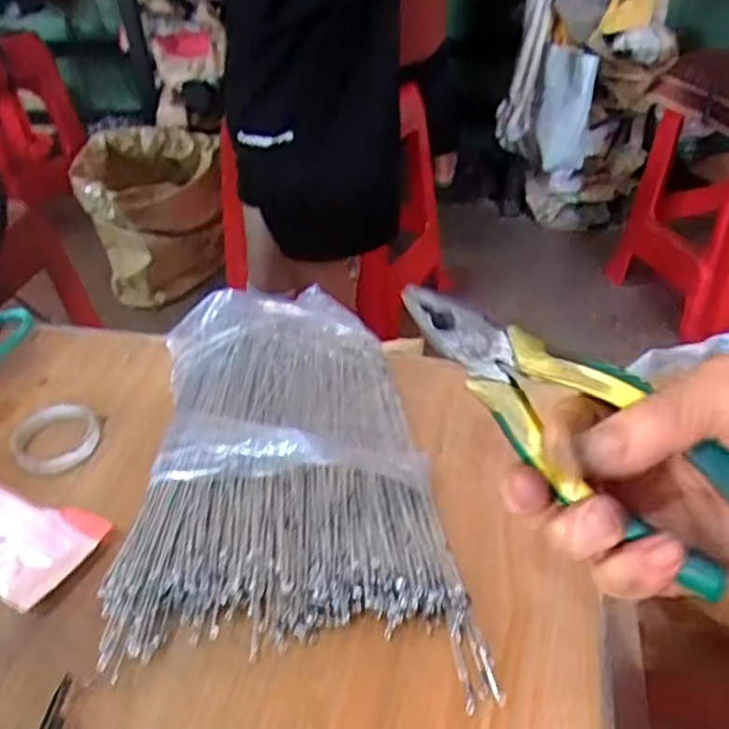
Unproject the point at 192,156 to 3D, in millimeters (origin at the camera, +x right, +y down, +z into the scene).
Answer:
(-420, -506, 1775)

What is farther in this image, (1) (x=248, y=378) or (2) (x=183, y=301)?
(2) (x=183, y=301)

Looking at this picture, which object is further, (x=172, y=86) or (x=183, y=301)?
(x=172, y=86)

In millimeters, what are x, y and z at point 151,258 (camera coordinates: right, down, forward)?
(-490, -244, 1678)

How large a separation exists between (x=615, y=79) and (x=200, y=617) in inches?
76.45

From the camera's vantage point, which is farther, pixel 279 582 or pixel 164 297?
pixel 164 297

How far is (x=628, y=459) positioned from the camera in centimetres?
23.9

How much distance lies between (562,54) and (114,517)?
5.262 ft

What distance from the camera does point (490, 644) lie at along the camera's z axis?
0.999 ft

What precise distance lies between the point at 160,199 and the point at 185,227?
9.5cm

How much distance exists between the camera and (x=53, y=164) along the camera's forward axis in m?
2.09

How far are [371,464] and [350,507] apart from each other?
2.3 centimetres

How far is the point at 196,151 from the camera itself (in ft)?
5.83

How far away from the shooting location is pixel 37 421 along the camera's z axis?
413mm

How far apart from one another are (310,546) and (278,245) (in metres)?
0.80

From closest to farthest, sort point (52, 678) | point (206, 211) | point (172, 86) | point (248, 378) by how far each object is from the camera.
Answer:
point (52, 678) < point (248, 378) < point (206, 211) < point (172, 86)

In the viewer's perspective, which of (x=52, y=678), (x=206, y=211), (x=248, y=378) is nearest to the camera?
(x=52, y=678)

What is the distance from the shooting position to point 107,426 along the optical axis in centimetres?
42.4

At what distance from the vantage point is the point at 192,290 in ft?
5.81

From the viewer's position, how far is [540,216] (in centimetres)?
209.8

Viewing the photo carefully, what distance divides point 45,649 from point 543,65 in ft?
5.38

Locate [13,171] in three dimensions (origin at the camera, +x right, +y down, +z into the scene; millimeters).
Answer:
(-1001, -551, 2079)

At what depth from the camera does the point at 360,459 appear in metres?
0.35
